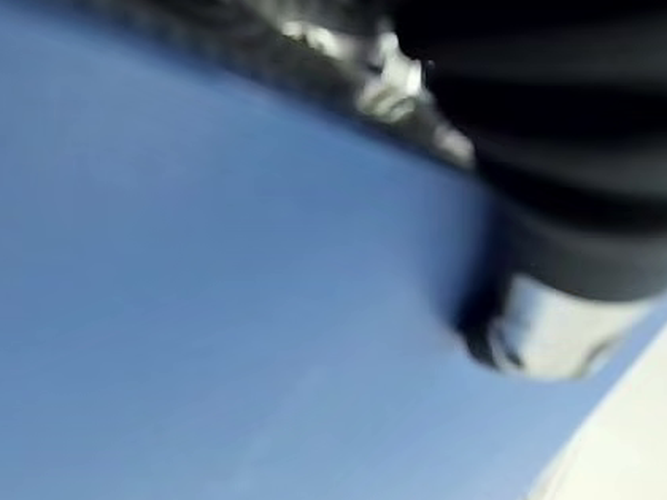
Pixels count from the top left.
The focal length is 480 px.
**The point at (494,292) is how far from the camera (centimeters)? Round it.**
~8 centimeters.

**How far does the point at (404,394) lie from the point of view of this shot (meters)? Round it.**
~0.08 meters.

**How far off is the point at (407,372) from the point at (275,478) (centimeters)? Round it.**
~3 centimeters.

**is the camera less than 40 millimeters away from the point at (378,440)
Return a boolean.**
False

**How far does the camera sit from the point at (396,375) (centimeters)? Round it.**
~8 centimeters.

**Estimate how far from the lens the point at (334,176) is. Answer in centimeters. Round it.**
~5 centimeters.

